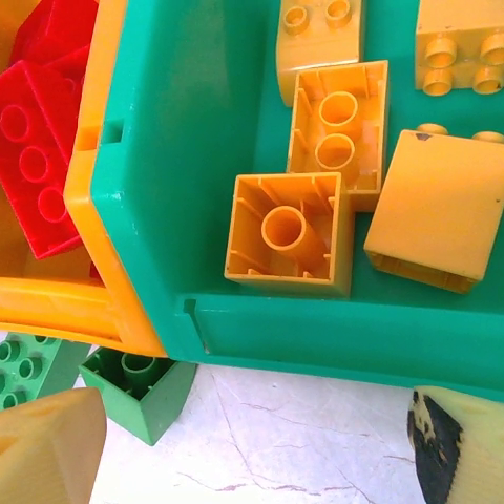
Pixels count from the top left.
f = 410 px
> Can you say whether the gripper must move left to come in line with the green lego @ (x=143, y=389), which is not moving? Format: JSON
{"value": true}
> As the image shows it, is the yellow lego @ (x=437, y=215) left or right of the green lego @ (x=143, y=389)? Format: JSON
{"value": "right"}
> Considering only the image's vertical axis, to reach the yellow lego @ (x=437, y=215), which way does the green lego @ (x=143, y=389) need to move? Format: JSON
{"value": "up"}
